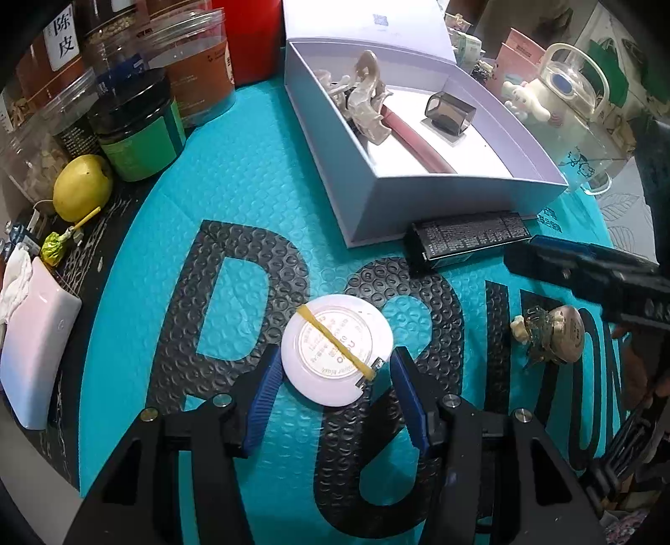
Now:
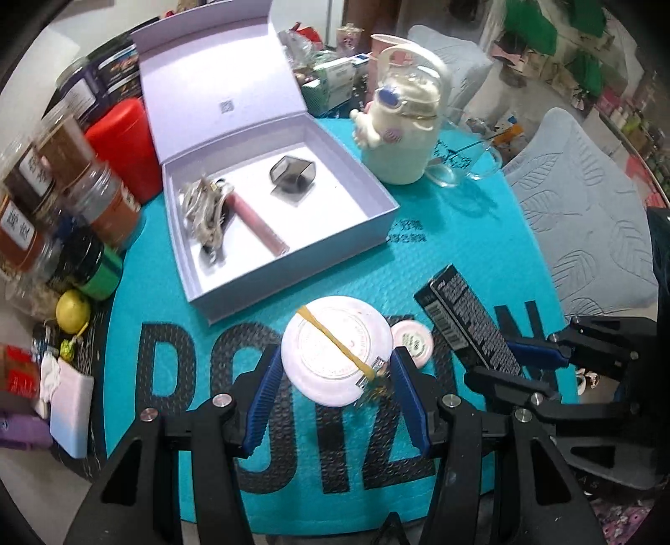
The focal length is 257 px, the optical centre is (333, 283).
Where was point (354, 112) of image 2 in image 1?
[510, 84]
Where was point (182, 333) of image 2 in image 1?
[286, 249]
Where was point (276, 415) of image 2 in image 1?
hidden
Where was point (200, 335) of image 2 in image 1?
[324, 259]
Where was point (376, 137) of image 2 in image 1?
[545, 112]
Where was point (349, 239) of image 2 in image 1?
[532, 196]
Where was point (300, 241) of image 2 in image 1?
hidden
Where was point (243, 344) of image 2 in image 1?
[401, 291]
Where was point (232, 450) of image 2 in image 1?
on the gripper
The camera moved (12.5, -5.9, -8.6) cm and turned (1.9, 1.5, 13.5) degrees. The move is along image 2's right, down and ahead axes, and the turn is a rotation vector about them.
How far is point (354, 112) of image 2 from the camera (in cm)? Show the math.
In image 1: (510, 84)
Lens distortion: too large to triangulate
Depth by eye ≈ 29.0 cm
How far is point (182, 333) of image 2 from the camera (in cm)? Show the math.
In image 1: (286, 249)
Lens distortion: too large to triangulate
Depth by eye ≈ 23.4 cm
